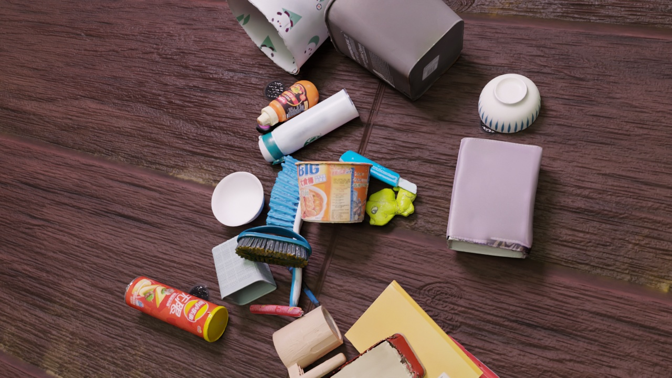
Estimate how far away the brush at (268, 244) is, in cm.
91.6
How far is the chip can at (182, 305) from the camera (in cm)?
98.8
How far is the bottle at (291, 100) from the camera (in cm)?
104.5
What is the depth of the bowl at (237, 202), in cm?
102.4
